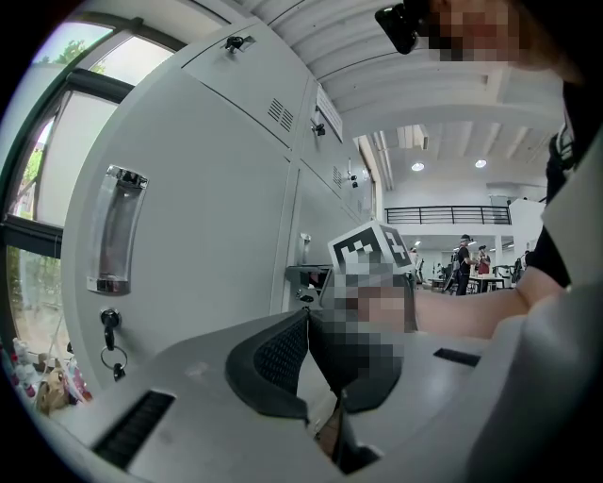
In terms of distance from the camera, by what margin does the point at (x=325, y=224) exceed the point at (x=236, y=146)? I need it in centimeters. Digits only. 22.7
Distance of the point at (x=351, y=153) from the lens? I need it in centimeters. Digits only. 63.1
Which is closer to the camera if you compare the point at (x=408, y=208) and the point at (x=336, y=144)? point at (x=336, y=144)
